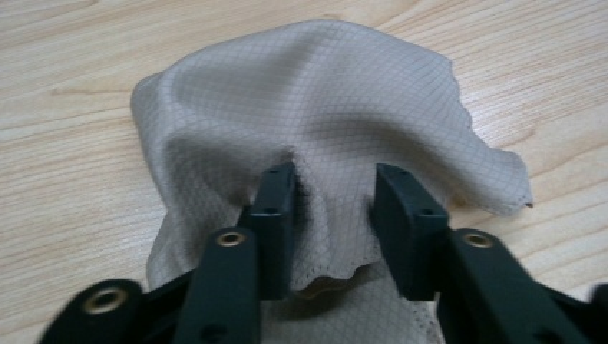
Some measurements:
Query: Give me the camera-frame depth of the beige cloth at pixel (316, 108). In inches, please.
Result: 4.0
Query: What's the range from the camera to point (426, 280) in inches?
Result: 2.9
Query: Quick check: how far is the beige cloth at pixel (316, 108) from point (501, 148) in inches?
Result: 3.2
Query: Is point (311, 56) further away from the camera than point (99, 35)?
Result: No.
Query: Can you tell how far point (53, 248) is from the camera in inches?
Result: 4.4
